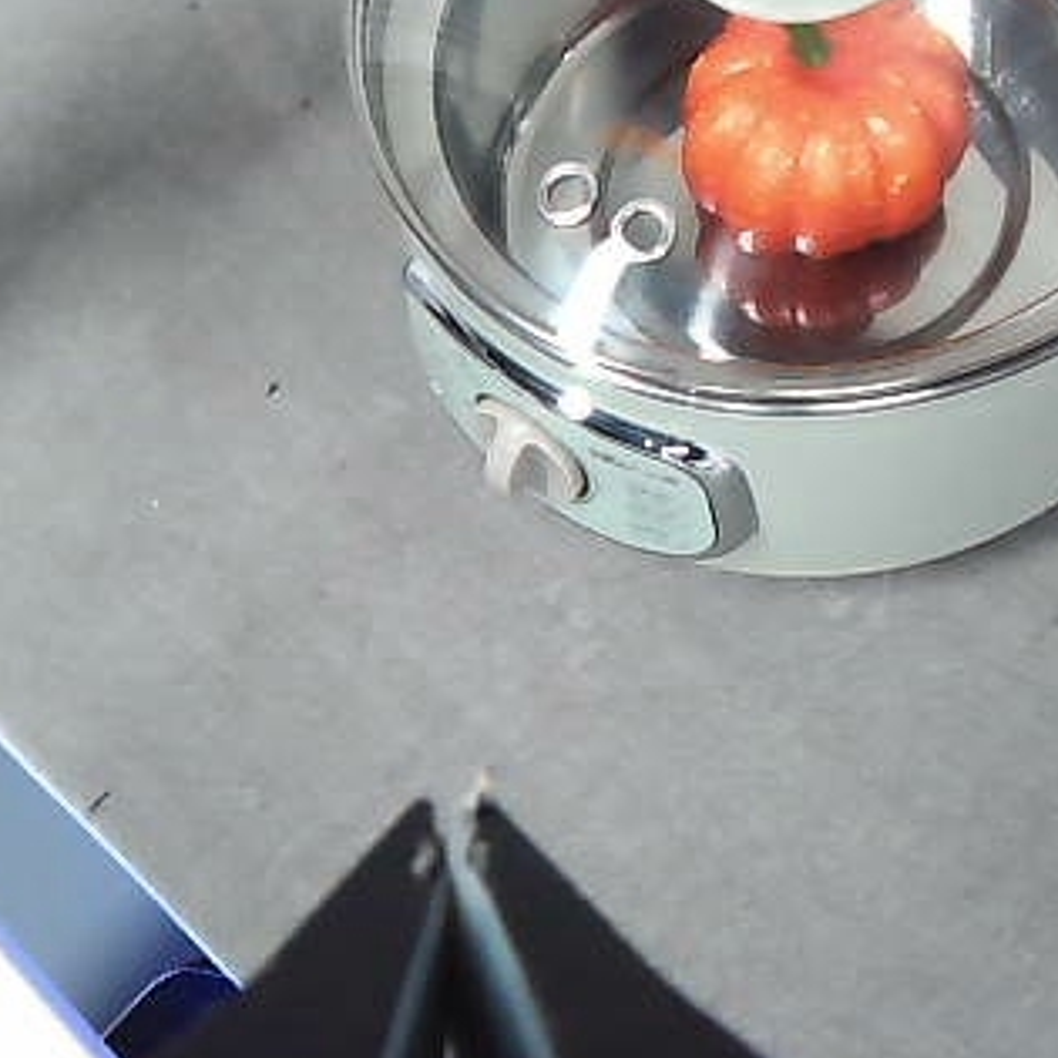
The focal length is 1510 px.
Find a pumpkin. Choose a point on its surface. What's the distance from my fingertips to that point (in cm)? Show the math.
Where the fingertips would meet: pixel (451, 838), depth ≈ 13.4 cm
Pumpkin: pixel (827, 122), depth ≈ 41.6 cm
Forward = object depth − fingertip depth = 41.6 − 13.4 = 28.2 cm
Right of the fingertips ≈ 10.3 cm
Down from the fingertips ≈ -14.2 cm
Straight-line distance = √(forward² + right² + down²) = √(28.2² + 10.3² + (-14.2)²) = 33.2 cm
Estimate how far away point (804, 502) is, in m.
0.40
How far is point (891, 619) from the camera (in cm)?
47.4
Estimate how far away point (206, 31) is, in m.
0.61
